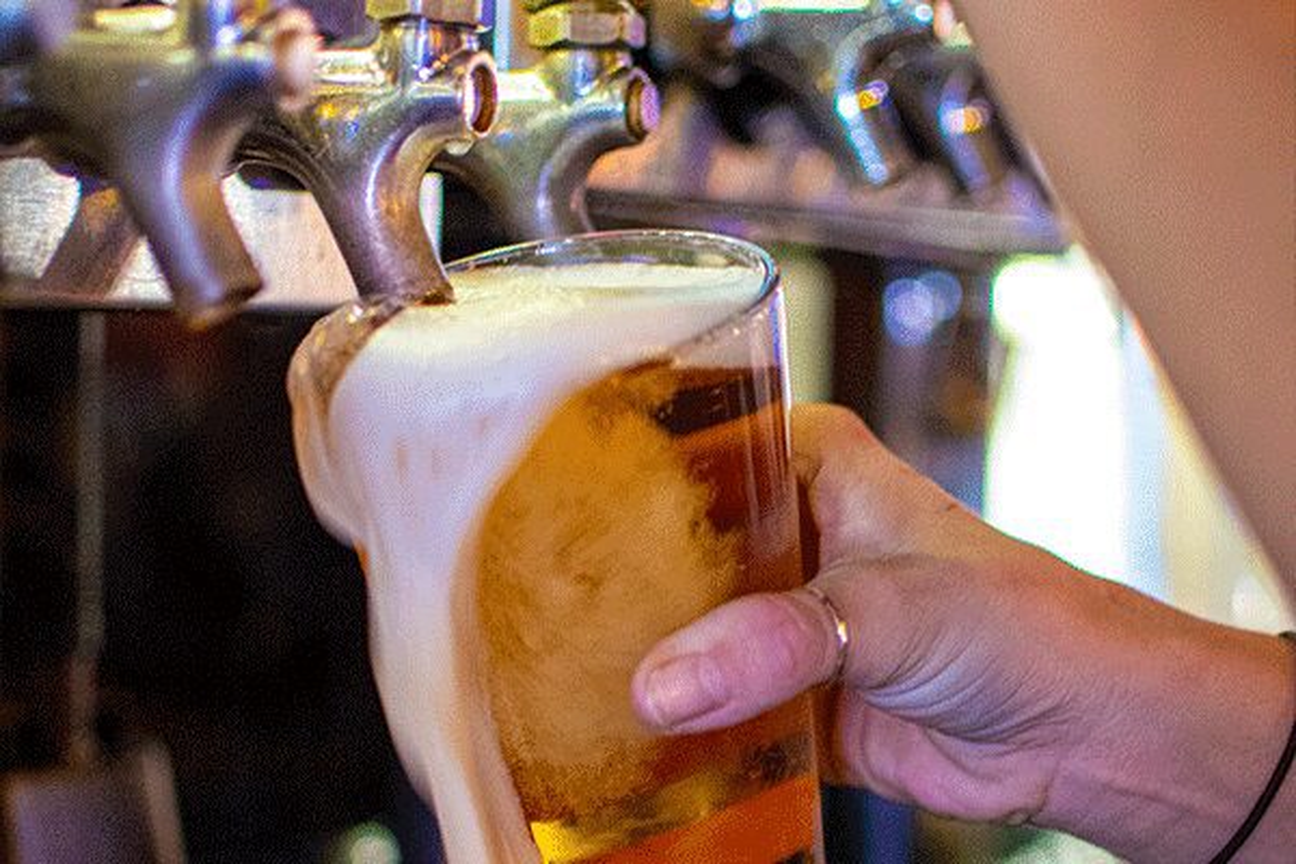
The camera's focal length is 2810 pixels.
Give the true size of the gold ring along its longest axis. No need to be exact. Answer: 0.02 m.
